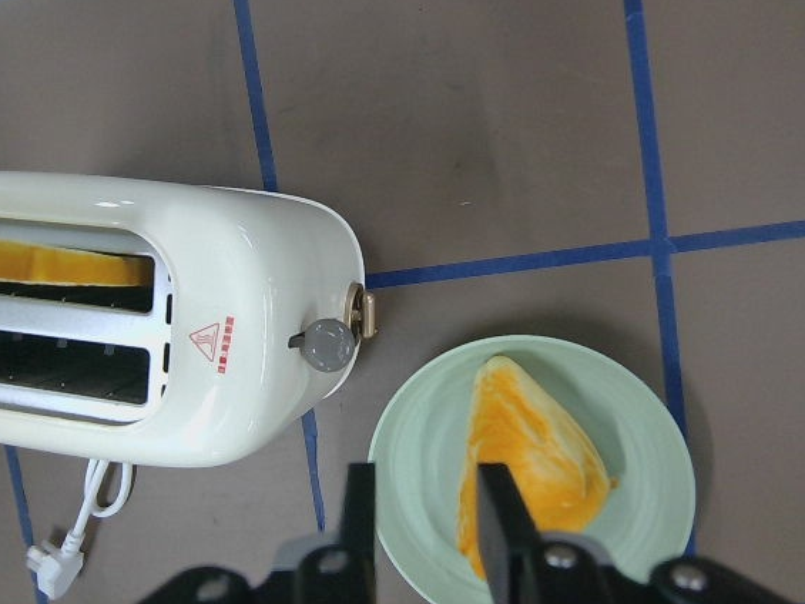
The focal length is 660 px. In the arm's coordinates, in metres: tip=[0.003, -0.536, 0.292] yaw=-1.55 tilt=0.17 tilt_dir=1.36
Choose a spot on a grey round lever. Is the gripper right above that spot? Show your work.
Grey round lever: at (326, 342)
Going straight down, the gripper lands at: (466, 332)
Error right in the image ≈ -0.056 m
Error up in the image ≈ 0.018 m
Image right, in the arm's axes = (cos(yaw), sin(yaw)) = (cos(-1.55), sin(-1.55)) = (0.021, -1.000)
Image up, in the arm's axes = (-sin(yaw), cos(yaw)) = (1.000, 0.021)
Move = error right × image right + error up × image up = -0.056 × (0.021, -1.000) + 0.018 × (1.000, 0.021) = (0.017, 0.056) m
Target = tip + move = (0.003, -0.536) + (0.017, 0.056) = (0.020, -0.480) m
Distance to move = √(0.017² + 0.056²) = 0.059 m
Lined up (within 0.02 m)? 0.059 ≥ 0.02, so no
